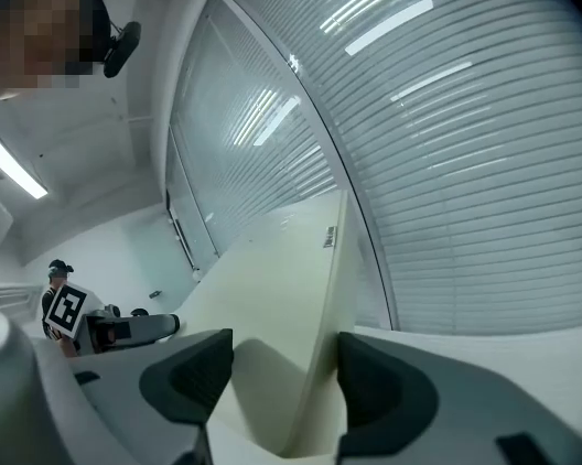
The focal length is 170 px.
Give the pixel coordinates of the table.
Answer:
(500, 355)

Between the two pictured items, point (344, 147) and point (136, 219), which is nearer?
point (344, 147)

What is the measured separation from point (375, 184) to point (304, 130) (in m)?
0.223

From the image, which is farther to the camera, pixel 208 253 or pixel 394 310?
pixel 208 253

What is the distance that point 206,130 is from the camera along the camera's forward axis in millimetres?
738

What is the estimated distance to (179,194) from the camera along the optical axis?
1491 mm

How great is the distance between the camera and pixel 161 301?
2163 millimetres

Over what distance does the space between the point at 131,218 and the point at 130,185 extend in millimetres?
653

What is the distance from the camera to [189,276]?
2.538 metres

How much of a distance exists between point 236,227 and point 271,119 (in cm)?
52.9

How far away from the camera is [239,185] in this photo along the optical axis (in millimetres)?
680

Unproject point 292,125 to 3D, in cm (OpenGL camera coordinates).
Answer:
(0.7, 29.2, -41.7)

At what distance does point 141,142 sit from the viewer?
2064 millimetres

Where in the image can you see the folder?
[281, 321]

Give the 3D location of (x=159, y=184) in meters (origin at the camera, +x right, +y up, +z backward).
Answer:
(-2.267, 0.887, -2.390)

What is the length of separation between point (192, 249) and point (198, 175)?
1240 millimetres

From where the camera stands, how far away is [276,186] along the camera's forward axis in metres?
0.538

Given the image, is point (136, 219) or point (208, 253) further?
point (136, 219)

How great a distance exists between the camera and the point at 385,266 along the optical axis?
1.179ft
